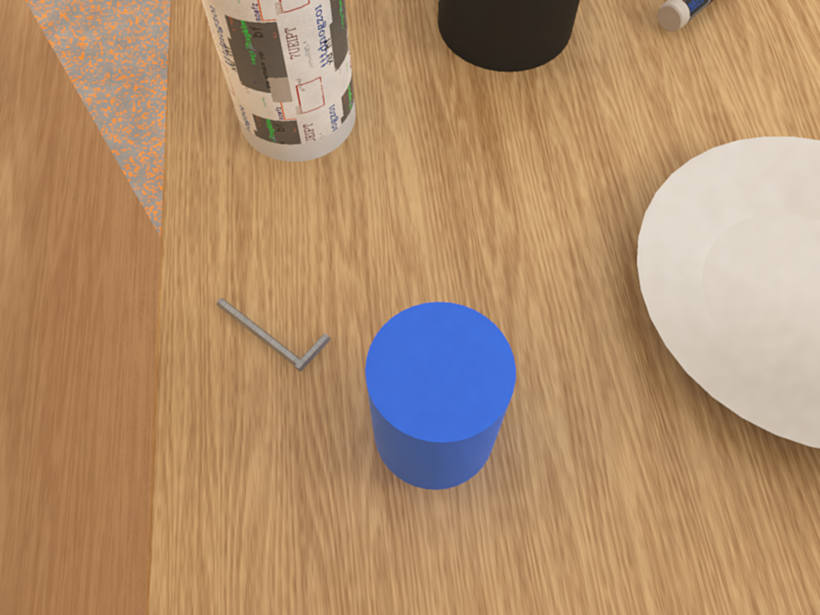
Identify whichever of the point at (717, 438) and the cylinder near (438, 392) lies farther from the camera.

The point at (717, 438)

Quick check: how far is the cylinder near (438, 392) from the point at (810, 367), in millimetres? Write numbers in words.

One hundred ninety-nine millimetres

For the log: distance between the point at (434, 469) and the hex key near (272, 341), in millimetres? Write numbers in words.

One hundred ten millimetres

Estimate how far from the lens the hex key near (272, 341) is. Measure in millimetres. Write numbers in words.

Three hundred sixty-one millimetres

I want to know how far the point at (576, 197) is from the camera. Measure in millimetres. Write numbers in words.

Four hundred four millimetres

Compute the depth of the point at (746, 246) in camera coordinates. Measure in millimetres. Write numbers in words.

Three hundred eighty-six millimetres

